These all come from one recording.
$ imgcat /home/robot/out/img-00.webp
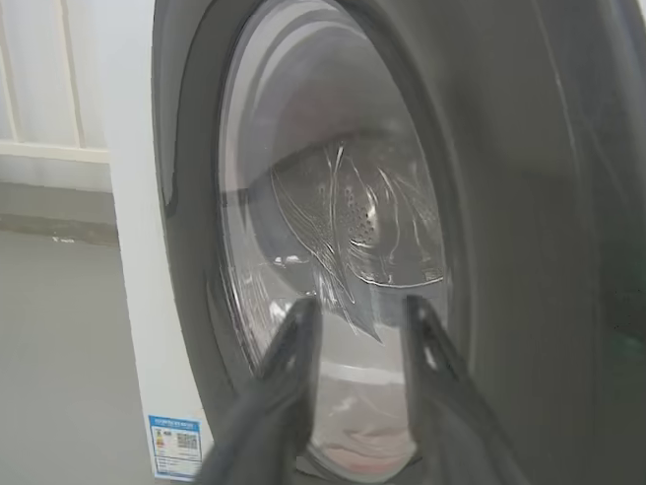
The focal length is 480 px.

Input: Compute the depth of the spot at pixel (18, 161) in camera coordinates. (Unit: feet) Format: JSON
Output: {"result_ft": 5.6}
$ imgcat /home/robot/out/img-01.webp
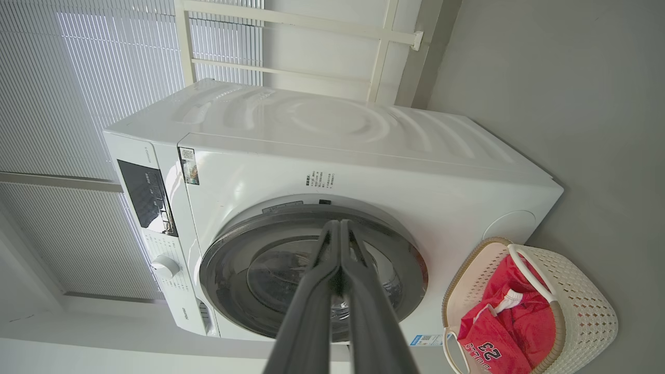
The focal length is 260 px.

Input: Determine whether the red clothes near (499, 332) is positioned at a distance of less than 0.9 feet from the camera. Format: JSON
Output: {"result": false}
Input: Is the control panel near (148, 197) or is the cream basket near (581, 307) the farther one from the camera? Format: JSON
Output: {"result": "control panel"}
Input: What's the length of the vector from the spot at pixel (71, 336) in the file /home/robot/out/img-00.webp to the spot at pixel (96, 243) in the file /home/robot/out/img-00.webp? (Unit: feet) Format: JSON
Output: {"result_ft": 1.8}
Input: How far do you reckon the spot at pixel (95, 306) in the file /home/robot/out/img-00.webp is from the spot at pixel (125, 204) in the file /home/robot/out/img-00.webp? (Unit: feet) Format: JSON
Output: {"result_ft": 2.6}
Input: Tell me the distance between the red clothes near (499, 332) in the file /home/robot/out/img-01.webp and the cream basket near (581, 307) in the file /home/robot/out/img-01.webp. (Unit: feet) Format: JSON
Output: {"result_ft": 0.5}
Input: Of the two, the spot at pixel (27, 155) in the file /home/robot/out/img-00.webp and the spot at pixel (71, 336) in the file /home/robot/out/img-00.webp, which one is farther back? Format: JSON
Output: {"result": "spot at pixel (27, 155) in the file /home/robot/out/img-00.webp"}
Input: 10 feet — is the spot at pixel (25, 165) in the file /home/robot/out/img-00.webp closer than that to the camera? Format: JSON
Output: {"result": true}
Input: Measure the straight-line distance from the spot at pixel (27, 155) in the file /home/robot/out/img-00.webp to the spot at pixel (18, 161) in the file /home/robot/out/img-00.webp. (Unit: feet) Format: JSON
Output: {"result_ft": 0.5}
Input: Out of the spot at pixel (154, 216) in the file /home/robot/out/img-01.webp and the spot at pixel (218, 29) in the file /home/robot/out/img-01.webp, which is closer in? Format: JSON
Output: {"result": "spot at pixel (154, 216) in the file /home/robot/out/img-01.webp"}
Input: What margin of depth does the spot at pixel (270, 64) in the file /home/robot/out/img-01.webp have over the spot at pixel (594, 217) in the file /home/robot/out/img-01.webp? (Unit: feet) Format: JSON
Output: {"result_ft": 2.1}
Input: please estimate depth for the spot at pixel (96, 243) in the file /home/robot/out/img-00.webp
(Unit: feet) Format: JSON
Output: {"result_ft": 5.1}
